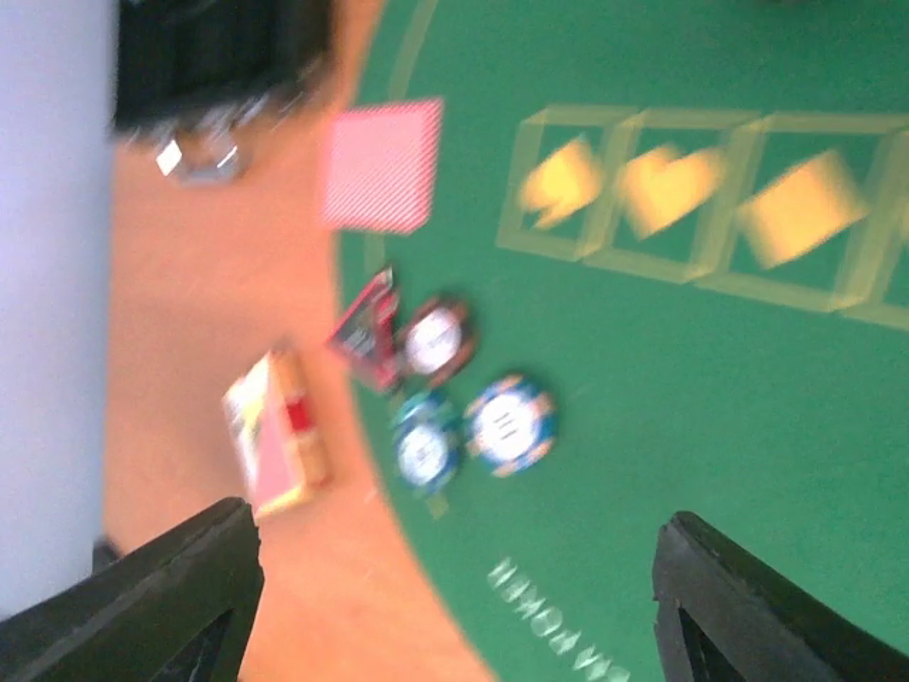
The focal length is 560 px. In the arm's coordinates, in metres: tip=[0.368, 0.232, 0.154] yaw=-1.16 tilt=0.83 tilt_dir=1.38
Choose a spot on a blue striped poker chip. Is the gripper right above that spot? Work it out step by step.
Blue striped poker chip: pixel (513, 415)
Where the gripper would land: (720, 431)
Gap right in the picture ~ -0.082 m
Gap up in the picture ~ -0.001 m
Picture right, in the arm's axes = (cos(yaw), sin(yaw)) = (cos(-1.16), sin(-1.16)) = (0.399, -0.917)
Picture up, in the arm's axes = (-sin(yaw), cos(yaw)) = (0.917, 0.399)
Move = gap right * picture right + gap up * picture up = -0.082 * (0.399, -0.917) + (-0.001) * (0.917, 0.399) = (-0.034, 0.075) m
New position = tip + move = (0.368, 0.232) + (-0.034, 0.075) = (0.334, 0.307) m
Length of the move = sqrt((-0.034)**2 + 0.075**2) = 0.082 m
Lined up (within 0.02 m)? 0.082 >= 0.02, so no
